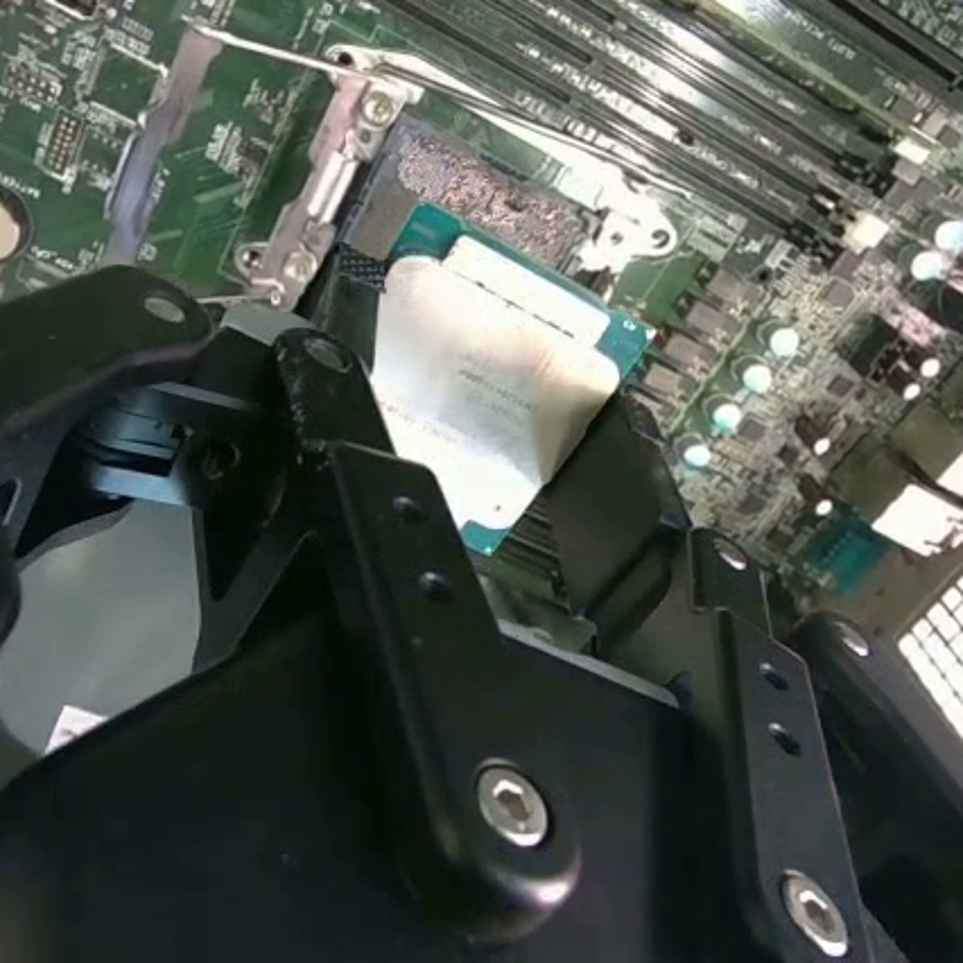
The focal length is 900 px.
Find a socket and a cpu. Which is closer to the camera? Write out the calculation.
Socket: pixel (482, 184), depth ≈ 23.2 cm
Cpu: pixel (482, 387), depth ≈ 15.1 cm
Compare the depths: 15.1 < 23.2
Closer: cpu
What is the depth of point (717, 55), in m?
0.22
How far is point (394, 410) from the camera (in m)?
0.15
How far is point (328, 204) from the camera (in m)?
0.23
